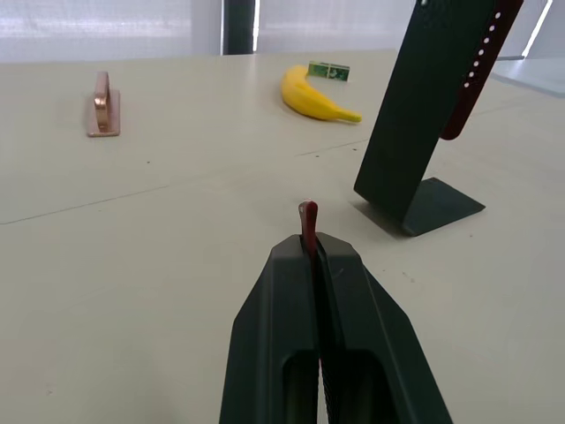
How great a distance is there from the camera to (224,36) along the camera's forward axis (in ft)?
2.592

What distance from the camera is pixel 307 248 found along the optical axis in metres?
0.083

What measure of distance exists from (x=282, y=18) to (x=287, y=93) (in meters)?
0.511

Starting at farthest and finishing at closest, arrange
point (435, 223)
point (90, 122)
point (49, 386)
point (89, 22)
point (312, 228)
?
point (89, 22) → point (90, 122) → point (435, 223) → point (49, 386) → point (312, 228)

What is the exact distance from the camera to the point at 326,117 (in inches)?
16.49

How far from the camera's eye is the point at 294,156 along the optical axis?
0.346 meters

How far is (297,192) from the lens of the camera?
294 mm

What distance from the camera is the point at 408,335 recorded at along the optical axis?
62mm

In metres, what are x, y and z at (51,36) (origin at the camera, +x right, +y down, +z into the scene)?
(-0.407, -0.313, 0.608)

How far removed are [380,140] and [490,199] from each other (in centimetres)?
15.9

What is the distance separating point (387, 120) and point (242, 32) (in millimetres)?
686

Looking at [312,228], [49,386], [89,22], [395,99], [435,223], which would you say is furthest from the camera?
[89,22]

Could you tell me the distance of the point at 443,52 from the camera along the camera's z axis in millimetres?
185

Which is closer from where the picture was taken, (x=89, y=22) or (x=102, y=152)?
(x=102, y=152)

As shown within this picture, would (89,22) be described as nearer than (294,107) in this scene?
No

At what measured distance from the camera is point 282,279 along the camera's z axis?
70 mm

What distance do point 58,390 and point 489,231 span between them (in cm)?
30.2

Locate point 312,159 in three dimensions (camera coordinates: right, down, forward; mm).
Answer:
(30, -53, 345)

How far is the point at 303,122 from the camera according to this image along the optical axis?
421 mm

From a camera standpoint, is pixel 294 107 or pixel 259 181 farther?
pixel 294 107

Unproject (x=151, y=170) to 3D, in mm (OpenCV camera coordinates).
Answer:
(-114, -38, 304)

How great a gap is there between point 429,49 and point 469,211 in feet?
0.513

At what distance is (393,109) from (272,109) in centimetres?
25.0
